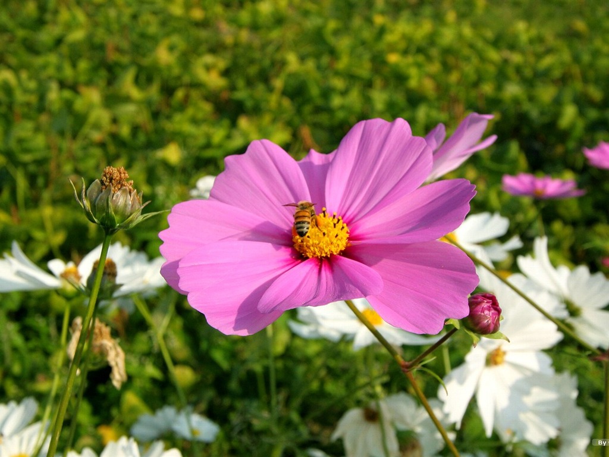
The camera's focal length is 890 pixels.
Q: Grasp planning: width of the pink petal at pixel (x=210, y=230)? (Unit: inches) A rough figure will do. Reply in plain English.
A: I'd estimate 1 inch.
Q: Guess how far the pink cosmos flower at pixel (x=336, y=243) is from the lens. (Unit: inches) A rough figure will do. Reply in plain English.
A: It's roughly 9 inches from the lens.
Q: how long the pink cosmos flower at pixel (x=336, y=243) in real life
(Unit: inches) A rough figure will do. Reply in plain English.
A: Around 3 inches long.
